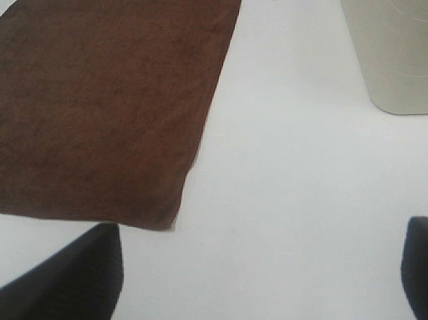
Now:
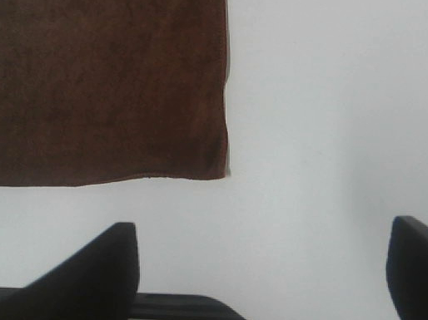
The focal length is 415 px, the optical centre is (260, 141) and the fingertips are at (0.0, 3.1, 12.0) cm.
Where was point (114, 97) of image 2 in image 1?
[100, 163]
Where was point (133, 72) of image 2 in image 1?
[122, 150]
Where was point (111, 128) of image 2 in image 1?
[89, 182]
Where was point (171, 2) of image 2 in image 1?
[167, 116]
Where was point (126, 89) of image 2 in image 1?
[112, 159]
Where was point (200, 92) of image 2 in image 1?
[169, 171]
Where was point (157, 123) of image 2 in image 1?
[128, 185]
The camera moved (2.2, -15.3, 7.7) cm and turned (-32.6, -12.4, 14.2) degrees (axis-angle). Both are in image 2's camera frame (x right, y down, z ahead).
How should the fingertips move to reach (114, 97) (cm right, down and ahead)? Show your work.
Match in image 1: (100, 163)
Lens distortion: small
Corrected for the turn = (100, 163) rotated by (32.6, 12.4, -14.2) degrees = (165, -53)
Parallax in y = -53 - 97 = -150 px
Pixels from centre = -53 - 141 = -194 px
Depth = (focal length · move down - pixels from centre · move ahead) / parallax = (415 · (-15.3) - (-194) · 7.7) / (-150) = (-6349.5 - (-1493.8)) / (-150) = -4855.7 / (-150) = 32.4 cm
Right of the camera = (x - centre x) · depth / focal length = (114 - 260) · 32.4 / 415 = -11.4 cm
Down from the camera = (y - centre y) · depth / focal length = (97 - 141) · 32.4 / 415 = -3.4 cm
Offset = (right, down, depth) - fingertips = (-11.4, -3.4, 32.4) - (0.0, 3.1, 12.0) = (-11.4, -6.5, 20.4) cm
Between the fingers? no
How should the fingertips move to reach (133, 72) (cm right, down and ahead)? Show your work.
Match in image 1: (122, 150)
Lens distortion: small
Corrected for the turn = (122, 150) rotated by (32.6, 12.4, -14.2) degrees = (181, -75)
Parallax in y = -75 - 72 = -147 px
Pixels from centre = -75 - 141 = -216 px
Depth = (focal length · move down - pixels from centre · move ahead) / parallax = (415 · (-15.3) - (-216) · 7.7) / (-147) = (-6349.5 - (-1663.2)) / (-147) = -4686.3 / (-147) = 31.9 cm
Right of the camera ≈ -9.6 cm
Down from the camera ≈ -5.3 cm
Offset = (right, down, depth) - fingertips = (-9.6, -5.3, 31.9) - (0.0, 3.1, 12.0) = (-9.6, -8.4, 19.9) cm
Between the fingers? no
